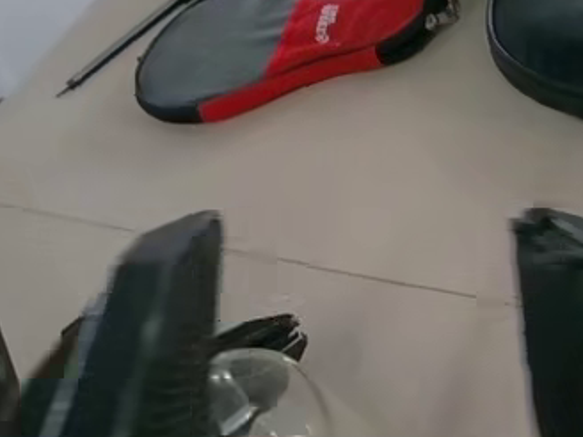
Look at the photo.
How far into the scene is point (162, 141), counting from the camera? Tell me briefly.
53 cm, roughly.
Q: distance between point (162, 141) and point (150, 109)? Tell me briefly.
Best guess: 4 cm.
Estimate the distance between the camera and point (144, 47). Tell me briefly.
Maybe 67 cm.
